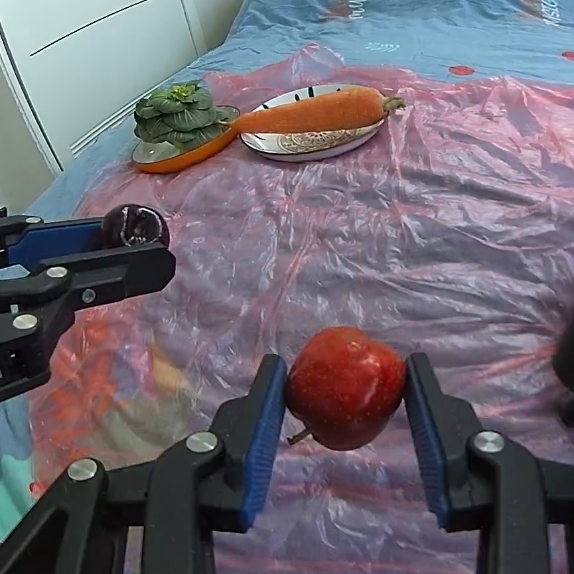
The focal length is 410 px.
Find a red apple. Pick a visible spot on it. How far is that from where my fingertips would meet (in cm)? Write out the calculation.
Where the fingertips would meet: pixel (346, 371), depth ~ 12.9 cm
Red apple: pixel (346, 381), depth ~ 10.3 cm
Ahead = object depth - fingertip depth = 10.3 - 12.9 = -2.6 cm
Right of the fingertips ~ 0.0 cm
Down from the fingertips ~ -0.5 cm
Distance = sqrt(ahead**2 + right**2 + down**2) = sqrt((-2.6)**2 + 0.0**2 + (-0.5)**2) = 2.6 cm
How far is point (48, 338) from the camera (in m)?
0.085
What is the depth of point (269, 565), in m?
0.168
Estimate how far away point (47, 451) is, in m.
0.231
